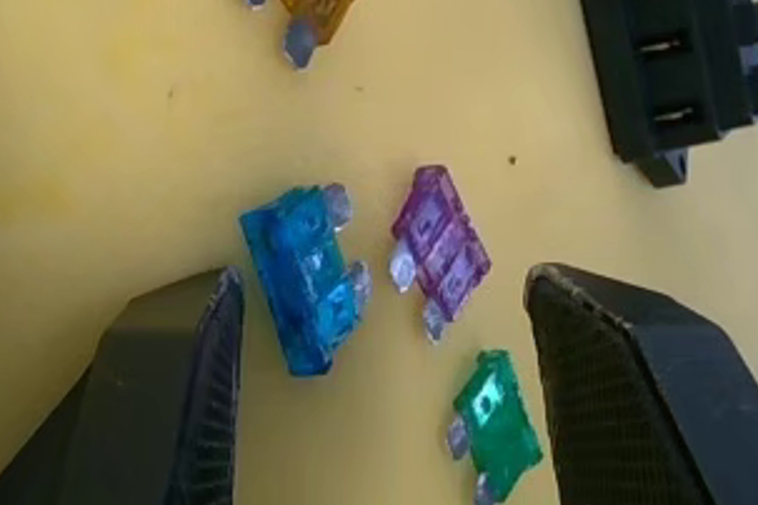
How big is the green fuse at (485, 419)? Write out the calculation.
Physical size ~ 1.9 cm
Opposite edges: (470, 373), (511, 494)
Apparent size = sqrt((511 - 470)**2 + (494 - 373)**2) = 128 px
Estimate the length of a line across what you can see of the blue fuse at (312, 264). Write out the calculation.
Physical size ~ 1.9 cm
Opposite edges: (288, 190), (339, 349)
Apparent size = sqrt((339 - 288)**2 + (349 - 190)**2) = 167 px
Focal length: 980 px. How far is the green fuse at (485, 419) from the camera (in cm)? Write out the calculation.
Distance = focal length * physical size / apparent size = 980 * 1.9 / 128 = 14.5 cm
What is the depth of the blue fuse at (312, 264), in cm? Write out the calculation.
Distance = focal length * physical size / apparent size = 980 * 1.9 / 167 = 11.1 cm
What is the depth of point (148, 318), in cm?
8.4
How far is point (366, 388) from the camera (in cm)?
12.0
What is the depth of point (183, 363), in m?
0.07
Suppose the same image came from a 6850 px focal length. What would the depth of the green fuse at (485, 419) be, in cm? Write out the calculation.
Distance = focal length * physical size / apparent size = 6850 * 1.9 / 128 = 101.7 cm
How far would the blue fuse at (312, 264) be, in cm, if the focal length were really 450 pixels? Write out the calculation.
Distance = focal length * physical size / apparent size = 450 * 1.9 / 167 = 5.1 cm
